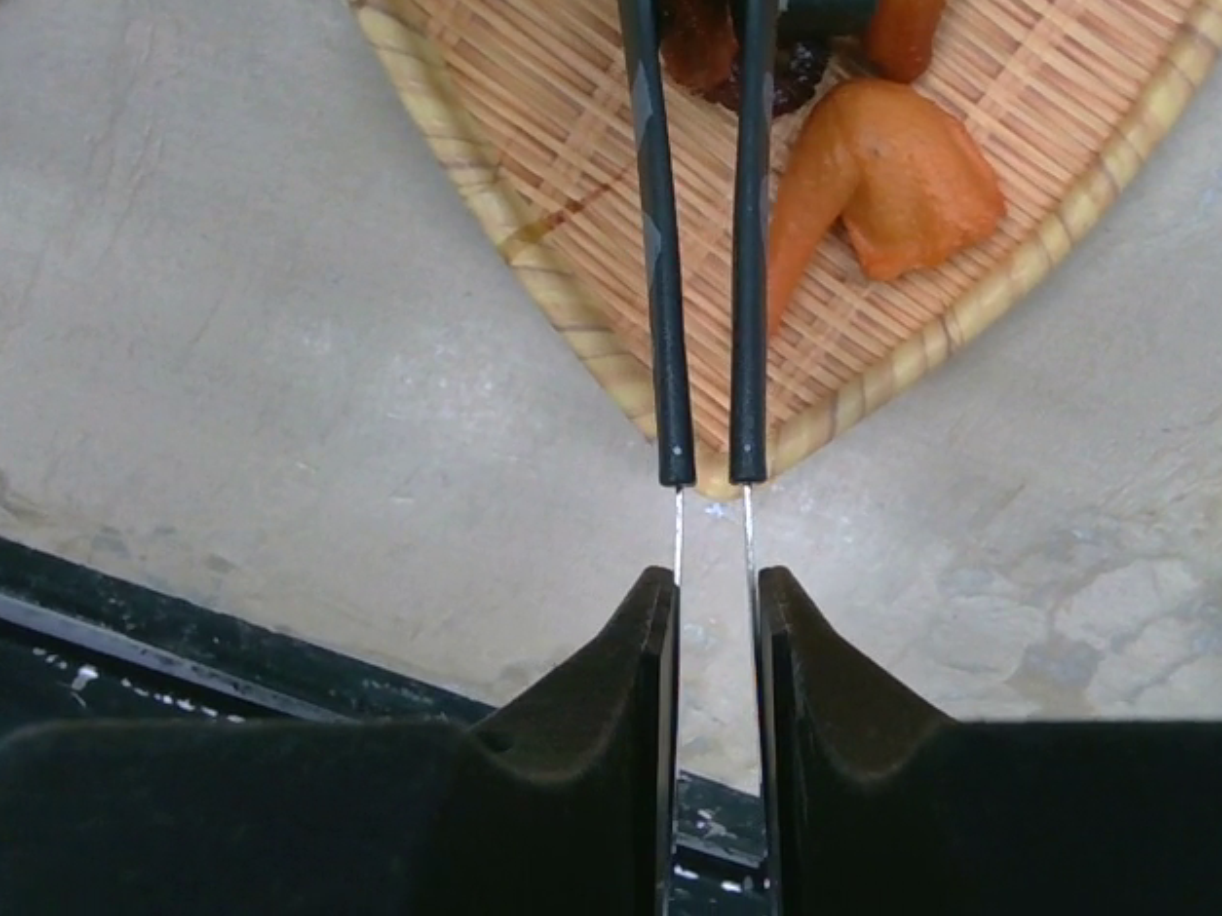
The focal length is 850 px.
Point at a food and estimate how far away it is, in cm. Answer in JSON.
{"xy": [889, 170], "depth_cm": 19.1}
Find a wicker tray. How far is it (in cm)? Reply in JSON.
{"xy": [1074, 63], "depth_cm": 19.8}
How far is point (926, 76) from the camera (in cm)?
20.6
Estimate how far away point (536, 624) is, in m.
0.275
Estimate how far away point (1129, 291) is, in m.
0.230
